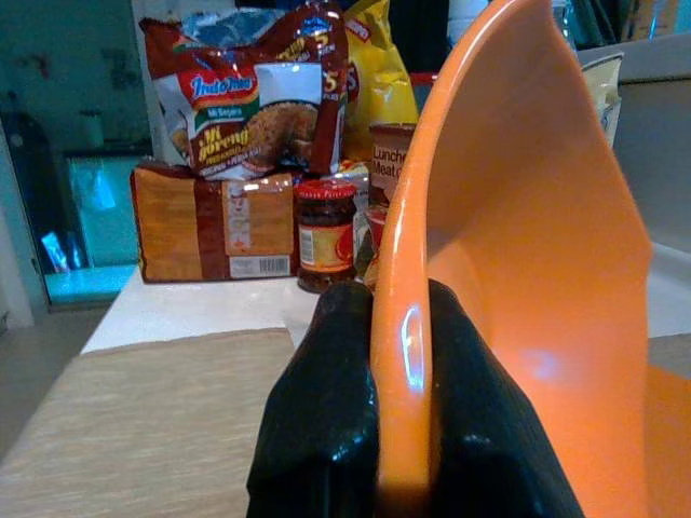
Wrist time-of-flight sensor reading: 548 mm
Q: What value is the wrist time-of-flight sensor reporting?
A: 548 mm
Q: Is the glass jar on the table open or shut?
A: The jar is shut with its lid on.
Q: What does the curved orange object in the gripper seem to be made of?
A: Shiny, smooth plastic
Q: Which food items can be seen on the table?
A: Indomie noodle pack, brown package, jar, luncheon meat can, yellow bag
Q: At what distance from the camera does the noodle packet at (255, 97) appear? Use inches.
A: I'd estimate 16.4 inches.
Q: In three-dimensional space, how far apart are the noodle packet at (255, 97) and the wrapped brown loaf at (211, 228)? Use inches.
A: Around 5.3 inches, point to point.
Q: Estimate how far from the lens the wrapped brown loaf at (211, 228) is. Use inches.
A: Maybe 17.6 inches.
